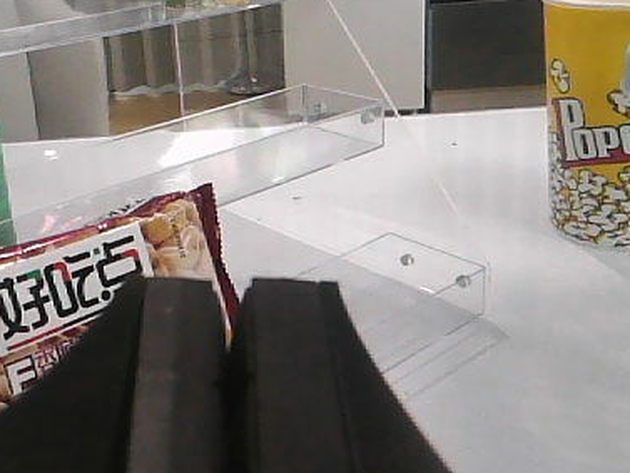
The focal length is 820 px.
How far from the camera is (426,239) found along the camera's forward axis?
64.9cm

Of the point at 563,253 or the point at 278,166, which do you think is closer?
the point at 278,166

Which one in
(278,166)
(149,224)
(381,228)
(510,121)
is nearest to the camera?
(149,224)

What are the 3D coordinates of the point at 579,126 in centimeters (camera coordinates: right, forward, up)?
(18.4, 59.3, 7.8)

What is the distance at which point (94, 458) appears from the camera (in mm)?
74

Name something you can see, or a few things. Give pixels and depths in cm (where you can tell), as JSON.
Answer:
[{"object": "clear shelf", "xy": [97, 164]}, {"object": "snack bag", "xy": [82, 296], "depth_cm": 35.9}]

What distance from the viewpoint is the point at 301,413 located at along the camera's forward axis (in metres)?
0.09

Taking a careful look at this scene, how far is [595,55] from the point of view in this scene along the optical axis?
0.56m

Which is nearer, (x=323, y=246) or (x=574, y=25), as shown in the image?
(x=574, y=25)

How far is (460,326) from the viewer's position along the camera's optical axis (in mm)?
533

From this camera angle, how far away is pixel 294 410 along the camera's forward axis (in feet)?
0.28

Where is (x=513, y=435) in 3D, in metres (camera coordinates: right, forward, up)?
(0.098, 0.437, -0.098)

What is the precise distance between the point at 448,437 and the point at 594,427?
0.07 metres

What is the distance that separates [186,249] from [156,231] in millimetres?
19

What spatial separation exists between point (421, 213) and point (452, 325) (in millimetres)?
179

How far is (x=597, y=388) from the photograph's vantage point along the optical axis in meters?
0.47

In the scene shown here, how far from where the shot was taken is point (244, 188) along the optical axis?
0.48m

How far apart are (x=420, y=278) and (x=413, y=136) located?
1.111 feet
